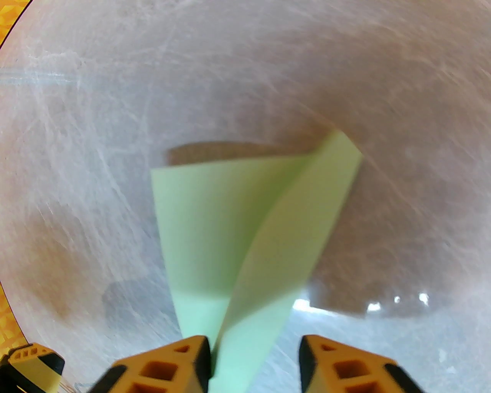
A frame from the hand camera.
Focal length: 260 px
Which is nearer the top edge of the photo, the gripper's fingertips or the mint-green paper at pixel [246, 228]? The mint-green paper at pixel [246, 228].
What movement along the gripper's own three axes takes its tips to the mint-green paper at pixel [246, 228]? 0.003 m to the left, 0.030 m up, 0.034 m forward.
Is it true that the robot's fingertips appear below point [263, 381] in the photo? No.
